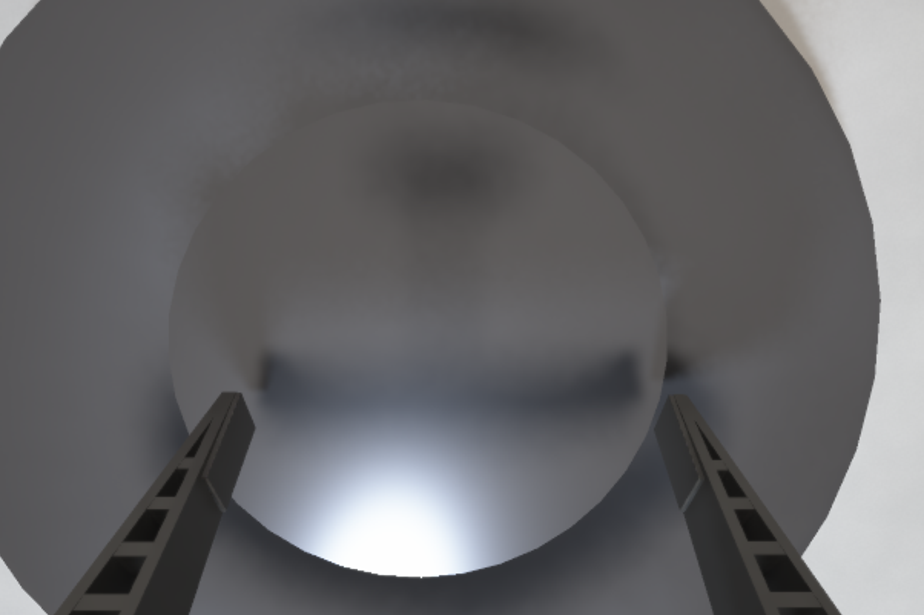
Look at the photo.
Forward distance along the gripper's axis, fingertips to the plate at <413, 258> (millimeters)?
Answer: The plate at <413, 258> is 28 millimeters ahead.
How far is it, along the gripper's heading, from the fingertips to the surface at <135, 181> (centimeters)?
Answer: Roughly 3.1 centimeters.
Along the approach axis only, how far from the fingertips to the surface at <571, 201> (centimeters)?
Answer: 3.6 centimeters or so.
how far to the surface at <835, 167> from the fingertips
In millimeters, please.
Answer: The fingertips are 107 millimeters from the surface at <835, 167>.
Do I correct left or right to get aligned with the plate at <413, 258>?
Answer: Left for the plate at <413, 258>.
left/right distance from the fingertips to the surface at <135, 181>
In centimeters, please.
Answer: From here, 7.4 centimeters to the left.
